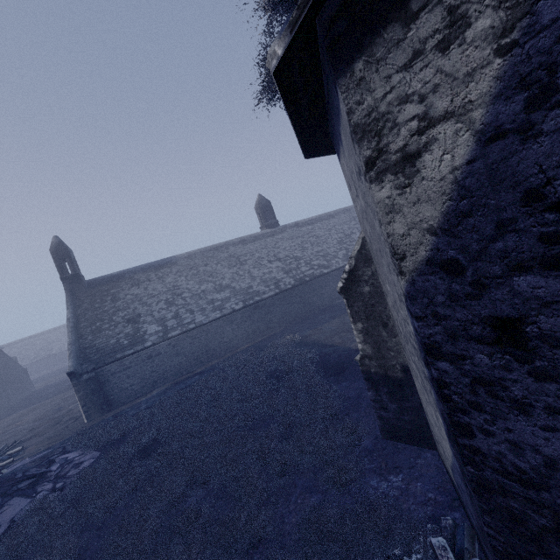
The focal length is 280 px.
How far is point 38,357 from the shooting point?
64812 mm

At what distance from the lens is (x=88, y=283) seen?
2286 centimetres

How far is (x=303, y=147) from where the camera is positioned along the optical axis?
18.6 feet

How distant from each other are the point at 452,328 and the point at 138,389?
66.5ft

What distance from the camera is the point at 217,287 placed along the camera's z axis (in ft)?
76.8

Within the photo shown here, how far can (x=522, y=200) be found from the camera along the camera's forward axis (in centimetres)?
198

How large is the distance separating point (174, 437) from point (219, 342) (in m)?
10.7

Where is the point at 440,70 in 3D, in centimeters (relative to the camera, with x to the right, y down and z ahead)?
(123, -160, 214)

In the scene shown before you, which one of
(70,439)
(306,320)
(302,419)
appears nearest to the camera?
(302,419)

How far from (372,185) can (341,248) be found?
26526mm

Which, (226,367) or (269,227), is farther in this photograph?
(269,227)

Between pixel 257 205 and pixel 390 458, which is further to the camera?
pixel 257 205

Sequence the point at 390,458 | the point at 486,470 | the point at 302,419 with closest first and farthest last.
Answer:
1. the point at 486,470
2. the point at 390,458
3. the point at 302,419

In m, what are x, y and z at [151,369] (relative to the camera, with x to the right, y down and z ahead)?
(-8.63, 6.04, 18.86)

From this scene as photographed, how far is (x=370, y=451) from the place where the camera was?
6910 mm

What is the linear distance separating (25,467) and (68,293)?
12.8 m

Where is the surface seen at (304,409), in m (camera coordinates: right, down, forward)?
(0.81, 4.34, 9.41)

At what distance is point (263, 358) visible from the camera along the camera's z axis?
15.9 m

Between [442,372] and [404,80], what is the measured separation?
2866 mm

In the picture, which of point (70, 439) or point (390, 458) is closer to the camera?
point (390, 458)

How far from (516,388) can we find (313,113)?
4.48m

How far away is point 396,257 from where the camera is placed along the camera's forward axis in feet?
9.99

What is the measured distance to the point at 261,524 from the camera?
18.8ft
